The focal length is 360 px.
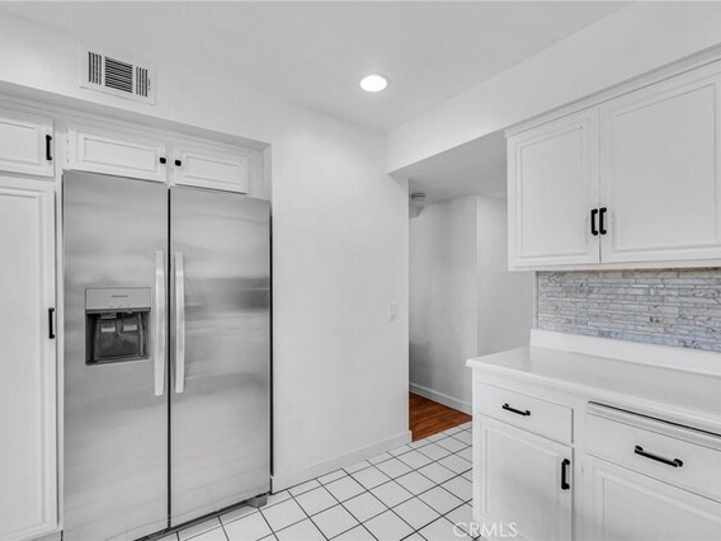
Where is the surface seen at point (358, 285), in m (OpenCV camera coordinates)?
(-0.02, 0.11, 2.69)

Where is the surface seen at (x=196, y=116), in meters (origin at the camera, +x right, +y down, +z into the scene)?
(-0.95, -0.89, 2.02)

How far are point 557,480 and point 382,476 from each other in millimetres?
1249

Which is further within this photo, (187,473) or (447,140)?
(447,140)

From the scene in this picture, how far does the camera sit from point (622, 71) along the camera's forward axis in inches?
62.8

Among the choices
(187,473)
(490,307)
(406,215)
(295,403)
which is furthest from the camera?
(490,307)

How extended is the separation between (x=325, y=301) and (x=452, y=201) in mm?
2084

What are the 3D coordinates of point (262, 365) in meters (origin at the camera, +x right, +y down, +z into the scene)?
(-0.59, 0.56, 2.11)

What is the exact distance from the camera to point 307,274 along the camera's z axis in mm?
2431

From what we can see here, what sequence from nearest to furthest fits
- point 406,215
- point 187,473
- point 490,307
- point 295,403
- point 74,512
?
point 74,512 < point 187,473 < point 295,403 < point 406,215 < point 490,307

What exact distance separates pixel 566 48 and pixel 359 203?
58.6 inches

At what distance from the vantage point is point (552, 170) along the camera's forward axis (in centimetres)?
190

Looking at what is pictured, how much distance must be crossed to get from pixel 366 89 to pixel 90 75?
146 centimetres

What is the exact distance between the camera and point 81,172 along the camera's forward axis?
1.70 metres

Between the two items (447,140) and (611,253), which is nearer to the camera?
(611,253)

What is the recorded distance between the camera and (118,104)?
179 centimetres

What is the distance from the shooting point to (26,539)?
5.35 ft

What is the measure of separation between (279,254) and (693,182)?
2.04 meters

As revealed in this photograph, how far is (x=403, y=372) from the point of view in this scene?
2972 mm

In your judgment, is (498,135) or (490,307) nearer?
(498,135)

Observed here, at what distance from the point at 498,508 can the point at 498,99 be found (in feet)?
7.15

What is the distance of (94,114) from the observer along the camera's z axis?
184cm

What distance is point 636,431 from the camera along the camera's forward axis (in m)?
1.33
